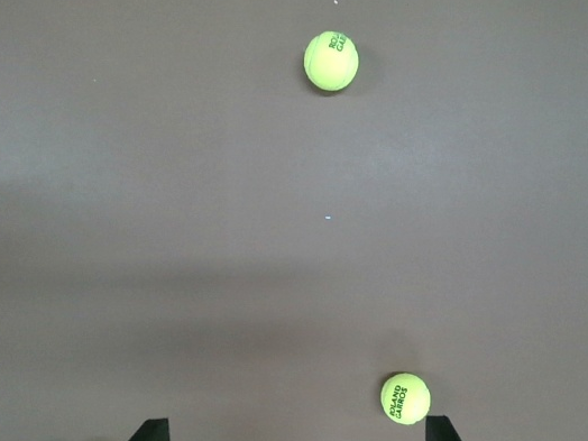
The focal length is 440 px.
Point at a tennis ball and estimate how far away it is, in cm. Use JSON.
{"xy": [330, 55], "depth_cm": 51.8}
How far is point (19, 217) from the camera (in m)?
0.610
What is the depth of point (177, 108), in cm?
58.7
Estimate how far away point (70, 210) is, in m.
0.608
